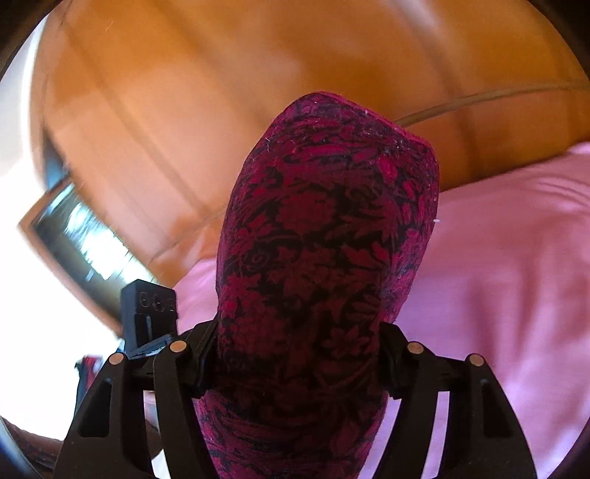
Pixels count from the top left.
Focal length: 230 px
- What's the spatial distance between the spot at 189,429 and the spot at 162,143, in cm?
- Just about 76 cm.
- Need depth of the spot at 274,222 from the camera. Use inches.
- Somewhere near 3 in.
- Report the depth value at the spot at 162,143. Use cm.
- About 57 cm.
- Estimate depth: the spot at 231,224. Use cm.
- 9 cm or so.
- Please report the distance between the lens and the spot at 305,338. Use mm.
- It's 72 mm away.
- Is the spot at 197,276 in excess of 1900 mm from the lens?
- no
